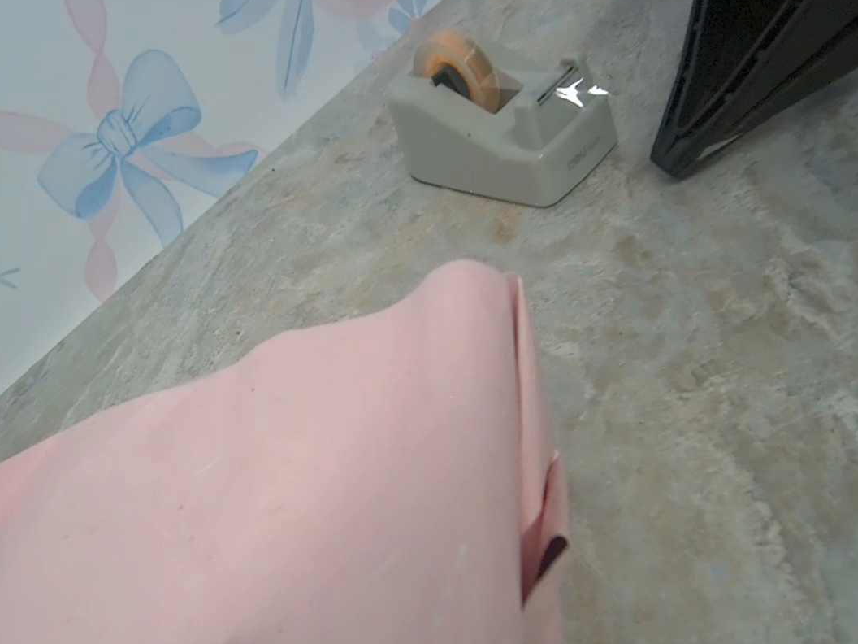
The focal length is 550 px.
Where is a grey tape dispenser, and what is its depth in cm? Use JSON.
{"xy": [505, 124], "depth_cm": 25.6}
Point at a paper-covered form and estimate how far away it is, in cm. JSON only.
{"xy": [236, 519], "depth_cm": 11.6}
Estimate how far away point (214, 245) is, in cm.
41.1
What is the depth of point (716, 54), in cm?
20.1
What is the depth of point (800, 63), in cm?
17.9
